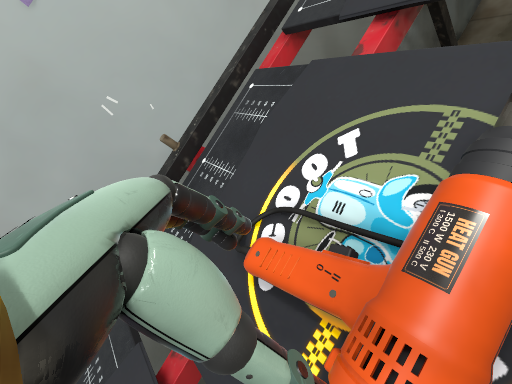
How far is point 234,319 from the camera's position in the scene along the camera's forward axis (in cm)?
8.4

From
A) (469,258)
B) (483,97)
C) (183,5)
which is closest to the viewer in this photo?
(469,258)

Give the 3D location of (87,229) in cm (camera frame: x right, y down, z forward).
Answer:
(-3.9, 0.9, 6.8)

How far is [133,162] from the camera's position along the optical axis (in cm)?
66.2

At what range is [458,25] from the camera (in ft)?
4.103

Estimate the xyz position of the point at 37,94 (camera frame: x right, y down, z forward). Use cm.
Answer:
(-39.6, -17.7, 53.6)

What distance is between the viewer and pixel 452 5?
1.186m

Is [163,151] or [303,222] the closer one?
[303,222]

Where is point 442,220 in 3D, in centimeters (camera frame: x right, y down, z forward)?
(11.2, 1.7, 17.7)

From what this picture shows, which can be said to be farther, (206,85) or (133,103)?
(206,85)

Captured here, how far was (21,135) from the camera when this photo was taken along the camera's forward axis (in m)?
0.539

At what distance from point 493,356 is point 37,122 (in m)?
0.693

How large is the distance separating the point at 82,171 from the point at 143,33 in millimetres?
310

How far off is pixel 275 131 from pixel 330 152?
0.123 metres

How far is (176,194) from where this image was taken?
0.123 m

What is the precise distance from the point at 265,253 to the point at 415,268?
0.493 ft

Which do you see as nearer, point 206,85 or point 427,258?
point 427,258

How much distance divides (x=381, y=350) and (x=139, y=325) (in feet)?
0.477

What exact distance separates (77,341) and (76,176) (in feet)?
2.132

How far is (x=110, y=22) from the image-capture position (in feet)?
1.862

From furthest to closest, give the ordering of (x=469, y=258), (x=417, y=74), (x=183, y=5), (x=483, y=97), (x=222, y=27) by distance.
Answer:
(x=222, y=27) > (x=183, y=5) > (x=417, y=74) > (x=483, y=97) > (x=469, y=258)

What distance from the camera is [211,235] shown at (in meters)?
0.179

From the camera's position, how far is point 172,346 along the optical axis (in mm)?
78
